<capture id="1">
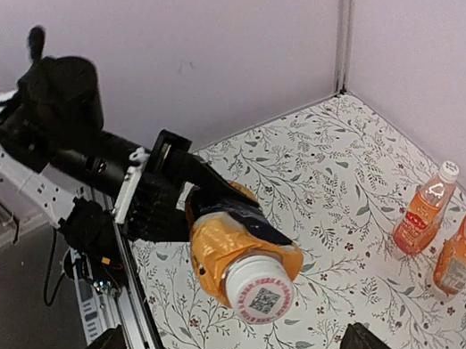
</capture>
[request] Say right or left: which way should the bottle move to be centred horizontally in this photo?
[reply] left
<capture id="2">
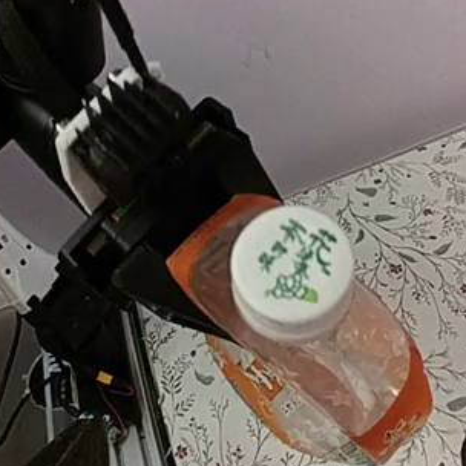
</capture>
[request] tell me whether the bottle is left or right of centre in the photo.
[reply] right
